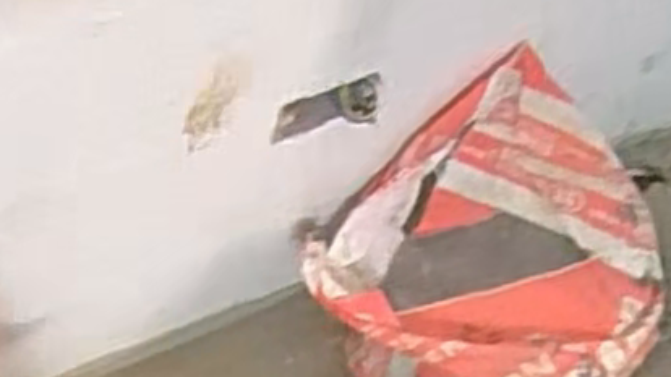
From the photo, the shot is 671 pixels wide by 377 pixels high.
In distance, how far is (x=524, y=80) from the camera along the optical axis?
1190 millimetres

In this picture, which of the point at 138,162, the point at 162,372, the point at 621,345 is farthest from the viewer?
the point at 162,372

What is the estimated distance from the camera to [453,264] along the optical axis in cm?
122.2

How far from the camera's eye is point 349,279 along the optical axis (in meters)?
1.195

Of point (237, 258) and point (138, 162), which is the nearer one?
point (138, 162)

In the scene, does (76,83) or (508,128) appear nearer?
(76,83)

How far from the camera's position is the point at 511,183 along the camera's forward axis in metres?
1.240

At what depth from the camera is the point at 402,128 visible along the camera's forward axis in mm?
1161

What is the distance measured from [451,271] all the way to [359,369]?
18.5cm

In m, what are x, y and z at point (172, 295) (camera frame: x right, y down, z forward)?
(-0.166, 0.108, 1.230)

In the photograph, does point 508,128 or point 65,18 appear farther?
point 508,128

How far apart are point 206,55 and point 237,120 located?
0.118m

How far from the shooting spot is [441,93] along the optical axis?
1.153 metres

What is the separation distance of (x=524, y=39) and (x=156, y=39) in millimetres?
428

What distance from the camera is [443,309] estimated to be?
3.833ft

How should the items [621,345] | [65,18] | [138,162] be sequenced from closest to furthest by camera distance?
[65,18]
[138,162]
[621,345]

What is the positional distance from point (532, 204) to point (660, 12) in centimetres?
25.1

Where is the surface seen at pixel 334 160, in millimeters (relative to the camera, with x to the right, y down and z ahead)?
(-1, -27, 1158)

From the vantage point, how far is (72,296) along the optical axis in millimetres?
1095

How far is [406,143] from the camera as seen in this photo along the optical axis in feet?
3.893

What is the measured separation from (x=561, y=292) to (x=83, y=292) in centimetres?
45.4

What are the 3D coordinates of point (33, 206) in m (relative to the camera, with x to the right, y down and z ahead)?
(-0.236, 0.014, 0.939)

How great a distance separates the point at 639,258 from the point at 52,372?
1.970 ft
